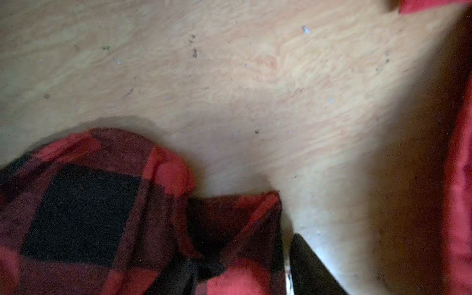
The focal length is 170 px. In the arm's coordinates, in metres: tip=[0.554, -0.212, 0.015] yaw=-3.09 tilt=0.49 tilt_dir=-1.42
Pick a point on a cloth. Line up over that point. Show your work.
Cloth: at (105, 228)
Going straight down, the gripper lands at: (238, 243)
Offset right in the image: about -0.069 m
Offset up in the image: about 0.012 m
Image right, in the arm's axes = (cos(yaw), sin(yaw)) = (cos(-3.09), sin(-3.09)) = (-0.999, -0.052)
Image up, in the arm's axes = (-sin(yaw), cos(yaw)) = (0.052, -0.999)
Move = offset right * image right + offset up * image up = -0.069 * (-0.999, -0.052) + 0.012 * (0.052, -0.999) = (0.070, -0.008) m
New position = tip + move = (0.554, -0.212) + (0.070, -0.008) = (0.624, -0.220) m
Distance to move = sqrt(0.070^2 + (-0.008)^2) = 0.070 m
Lined up before moving (within 0.02 m)? 0.070 >= 0.02, so no
